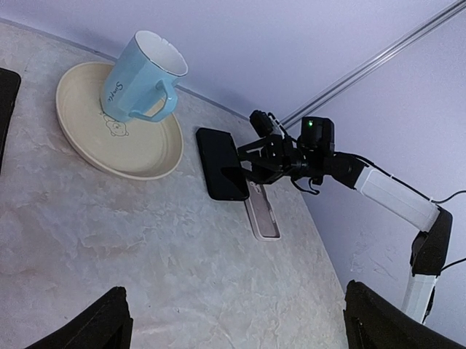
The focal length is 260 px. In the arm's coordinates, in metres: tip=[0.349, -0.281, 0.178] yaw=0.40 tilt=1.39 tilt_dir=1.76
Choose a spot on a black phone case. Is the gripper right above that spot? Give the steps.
Black phone case: pixel (217, 193)
Going straight down, the gripper lands at: (93, 334)
Offset right in the image ≈ 0.126 m
Offset up in the image ≈ 0.252 m
Image right, in the arm's axes = (cos(yaw), sin(yaw)) = (cos(0.40), sin(0.40)) = (0.921, 0.389)
Image up, in the arm's axes = (-sin(yaw), cos(yaw)) = (-0.389, 0.921)
Move = offset right × image right + offset up × image up = 0.126 × (0.921, 0.389) + 0.252 × (-0.389, 0.921) = (0.018, 0.281) m
Goal = tip + move = (0.349, -0.281) + (0.018, 0.281) = (0.367, 0.000) m
Length of the move = √(0.018² + 0.281²) = 0.282 m
Lined up (within 0.02 m)? 0.282 ≥ 0.02, so no
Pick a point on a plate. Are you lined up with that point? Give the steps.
Plate: pixel (136, 149)
Going straight down, the gripper lands at: (93, 334)
Offset right in the image ≈ -0.022 m, after correcting for the viewing angle (in raw pixels, the point is right of the landing spot)
Offset up in the image ≈ 0.234 m
Image right, in the arm's axes = (cos(yaw), sin(yaw)) = (cos(0.40), sin(0.40)) = (0.921, 0.389)
Image up, in the arm's axes = (-sin(yaw), cos(yaw)) = (-0.389, 0.921)
Move = offset right × image right + offset up × image up = -0.022 × (0.921, 0.389) + 0.234 × (-0.389, 0.921) = (-0.111, 0.207) m
Goal = tip + move = (0.349, -0.281) + (-0.111, 0.207) = (0.238, -0.074) m
Length of the move = √((-0.111)² + 0.207²) = 0.235 m
Lined up (within 0.02 m)? 0.235 ≥ 0.02, so no
